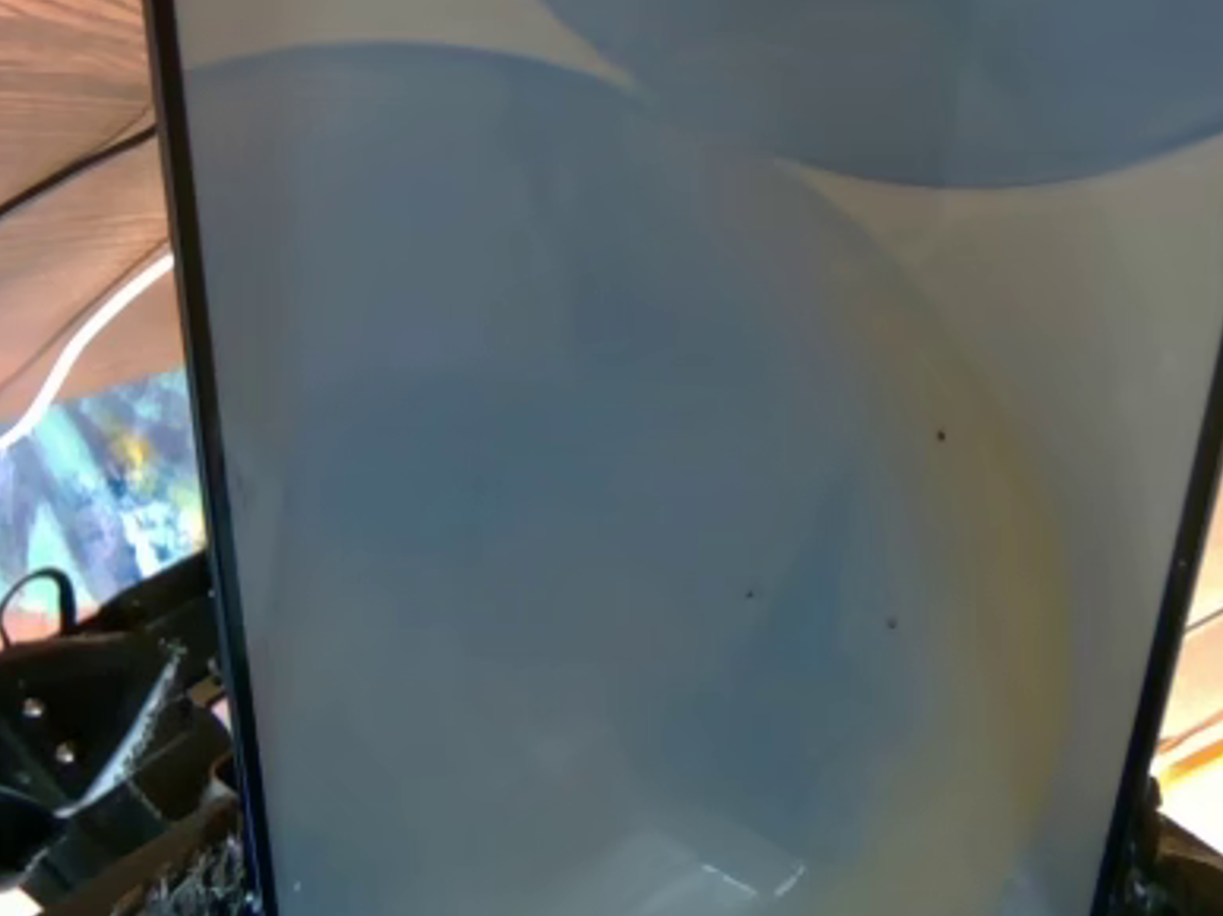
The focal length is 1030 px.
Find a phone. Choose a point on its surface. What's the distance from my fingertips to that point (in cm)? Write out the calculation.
Where the fingertips would meet: at (691, 851), depth: about 9.5 cm
Phone: at (722, 229), depth: about 7.3 cm
Forward = object depth - fingertip depth = 7.3 - 9.5 = -2.2 cm
Right of the fingertips: about 0.2 cm
Down from the fingertips: about -5.2 cm
Total distance = sqrt(forward^2 + right^2 + down^2) = sqrt((-2.2)^2 + 0.2^2 + (-5.2)^2) = 5.6 cm
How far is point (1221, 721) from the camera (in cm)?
103.9
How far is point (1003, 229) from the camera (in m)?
0.07
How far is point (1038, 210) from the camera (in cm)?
7.4
